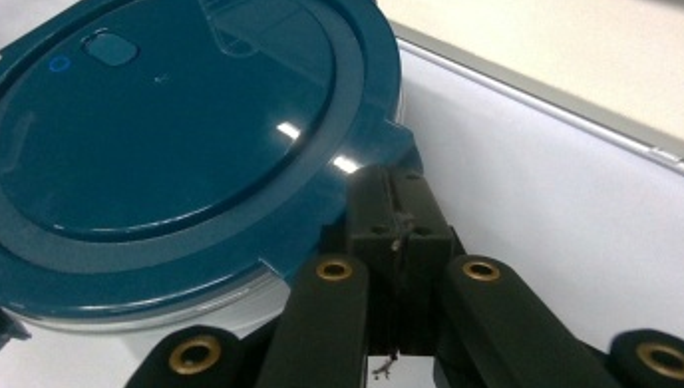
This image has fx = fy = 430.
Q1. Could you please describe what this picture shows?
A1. The picture shows a black gripper with closed jaws beside a round container with a dark blue lid, resting on a white surface.

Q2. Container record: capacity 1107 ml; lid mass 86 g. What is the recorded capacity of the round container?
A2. The recorded capacity of the container is 1107 ml.

Q3. Check whether the distance from the camera to the dark blue lid at (166, 112) exceeds 95 mm. Return a boolean.
A3. true

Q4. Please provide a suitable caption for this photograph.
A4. A robotic gripper is positioned at the edge of a lidded round container.

Q5. What's the z-distance of the spot at pixel (273, 259) from the camera? (Unit: millimeters)
A5. 90

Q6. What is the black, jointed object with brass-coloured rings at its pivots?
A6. It is a gripper.

